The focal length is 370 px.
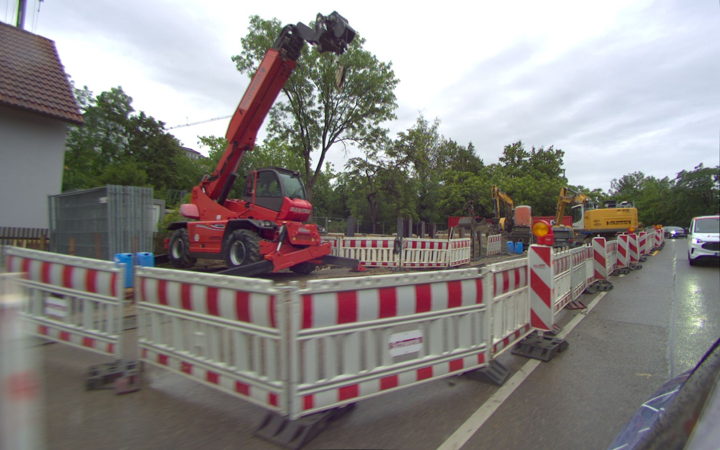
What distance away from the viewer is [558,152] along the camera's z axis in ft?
191

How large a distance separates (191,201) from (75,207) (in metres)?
4.06

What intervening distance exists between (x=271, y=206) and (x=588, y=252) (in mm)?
8394

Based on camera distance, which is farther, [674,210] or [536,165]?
[674,210]

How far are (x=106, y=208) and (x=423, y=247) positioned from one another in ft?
30.4

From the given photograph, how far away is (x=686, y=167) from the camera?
5843cm

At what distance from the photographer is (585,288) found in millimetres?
8196

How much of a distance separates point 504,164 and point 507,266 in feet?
165

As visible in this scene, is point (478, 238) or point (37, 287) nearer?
point (37, 287)

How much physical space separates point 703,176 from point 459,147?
36596 mm

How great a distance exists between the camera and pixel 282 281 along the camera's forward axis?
9190 mm

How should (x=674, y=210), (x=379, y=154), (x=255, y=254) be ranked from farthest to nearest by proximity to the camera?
(x=674, y=210)
(x=379, y=154)
(x=255, y=254)

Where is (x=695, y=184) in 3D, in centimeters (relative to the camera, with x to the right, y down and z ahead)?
(5215, -532, 5711)

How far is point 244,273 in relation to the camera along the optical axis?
26.9 ft

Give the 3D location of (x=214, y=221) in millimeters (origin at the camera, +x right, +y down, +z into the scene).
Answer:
(-3805, 31, 10063)

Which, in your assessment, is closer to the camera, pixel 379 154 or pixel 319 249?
pixel 319 249

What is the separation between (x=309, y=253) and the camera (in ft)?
32.3

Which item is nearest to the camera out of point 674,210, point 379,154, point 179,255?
point 179,255

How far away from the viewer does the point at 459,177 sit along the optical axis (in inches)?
1973

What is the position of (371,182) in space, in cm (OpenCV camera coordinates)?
(149, -330, 3371)

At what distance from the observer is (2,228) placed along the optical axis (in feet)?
32.9

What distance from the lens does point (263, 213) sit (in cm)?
1110

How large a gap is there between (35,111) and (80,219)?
389 cm
